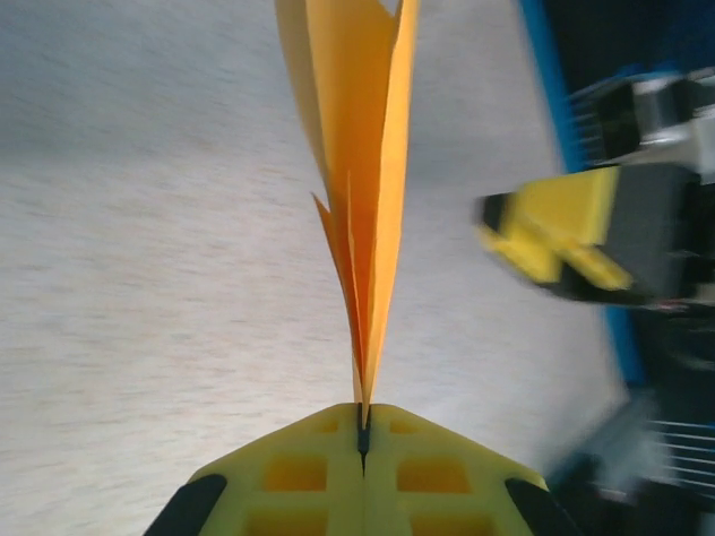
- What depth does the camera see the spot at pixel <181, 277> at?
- around 29.5 centimetres
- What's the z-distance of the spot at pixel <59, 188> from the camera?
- around 26.1 centimetres
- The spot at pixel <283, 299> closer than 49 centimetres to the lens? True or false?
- true
